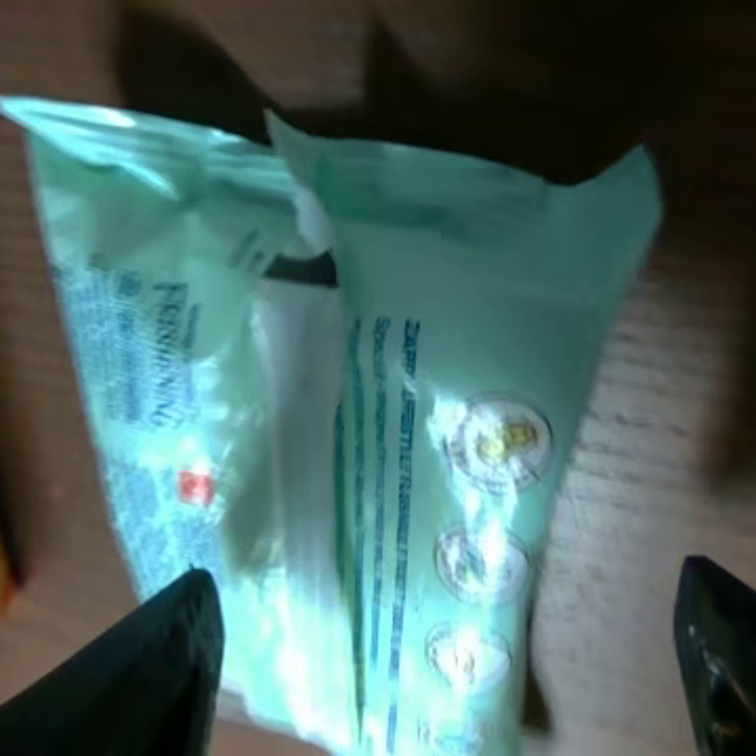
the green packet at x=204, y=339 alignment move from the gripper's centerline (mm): 28 to the left; 40 up
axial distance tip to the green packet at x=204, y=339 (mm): 7
